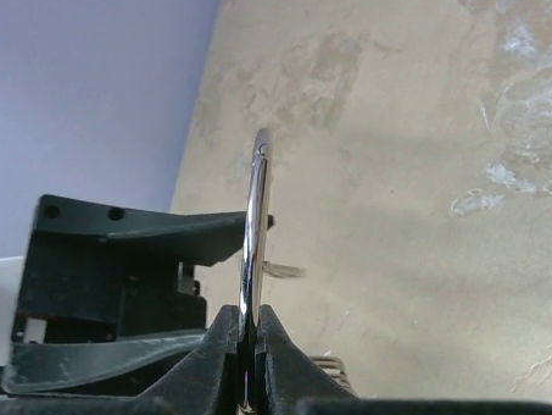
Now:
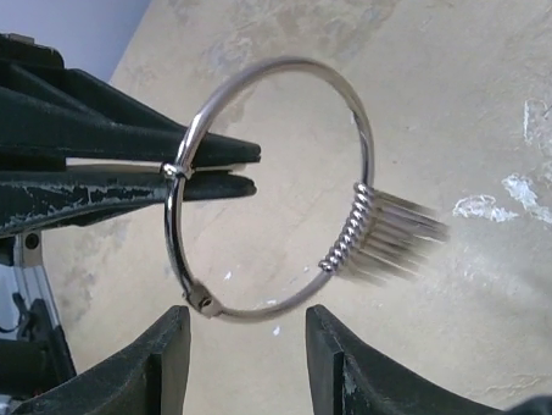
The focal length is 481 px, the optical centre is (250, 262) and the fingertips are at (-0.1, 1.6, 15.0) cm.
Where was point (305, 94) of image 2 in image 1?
[310, 165]
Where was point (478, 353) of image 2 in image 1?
[511, 336]
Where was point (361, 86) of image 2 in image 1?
[349, 141]
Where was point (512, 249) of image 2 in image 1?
[509, 227]
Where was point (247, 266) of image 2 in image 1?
[301, 329]
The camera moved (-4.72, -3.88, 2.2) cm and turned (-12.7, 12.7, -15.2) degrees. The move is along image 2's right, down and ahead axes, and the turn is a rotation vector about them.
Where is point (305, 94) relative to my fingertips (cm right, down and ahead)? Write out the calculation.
In image 1: (310, 165)
Lens distortion: small
Without the rotation = (310, 165) rotated by (12.7, -12.7, 15.2) degrees = (244, 56)
Disparity in x = 244 - 305 = -61 px
Pixels from centre = 244 - 250 = -6 px
Depth = (focal length * move right - pixels from centre * move ahead) / disparity = (481 * (-4.72) - (-6) * 2.2) / (-61) = (-2270.32 - (-13.2)) / (-61) = -2257.12 / (-61) = 37.0 cm
Right of the camera = (x - centre x) * depth / focal length = (305 - 250) * 37.0 / 481 = 4.2 cm
Down from the camera = (y - centre y) * depth / focal length = (94 - 262) * 37.0 / 481 = -12.9 cm
From the fingertips = (right, down, depth) - fingertips = (4.2, -12.9, 37.0) - (-0.1, 1.6, 15.0) = (4.3, -14.5, 22.0) cm
Would closing now pinch that exact spot? no
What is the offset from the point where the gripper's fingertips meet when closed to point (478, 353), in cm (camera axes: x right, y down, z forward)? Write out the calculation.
In image 1: (511, 336)
Lens distortion: small
Without the rotation = (511, 336) rotated by (12.7, -12.7, 15.2) degrees = (371, 274)
Disparity in x = 371 - 478 = -107 px
Pixels from centre = 371 - 250 = 121 px
Depth = (focal length * move right - pixels from centre * move ahead) / disparity = (481 * (-4.72) - 121 * 2.2) / (-107) = (-2270.32 - 266.2) / (-107) = -2536.52 / (-107) = 23.7 cm
Right of the camera = (x - centre x) * depth / focal length = (478 - 250) * 23.7 / 481 = 11.2 cm
Down from the camera = (y - centre y) * depth / focal length = (353 - 262) * 23.7 / 481 = 4.5 cm
From the fingertips = (right, down, depth) - fingertips = (11.2, 4.5, 23.7) - (-0.1, 1.6, 15.0) = (11.3, 2.9, 8.7) cm
Would closing now pinch that exact spot? no
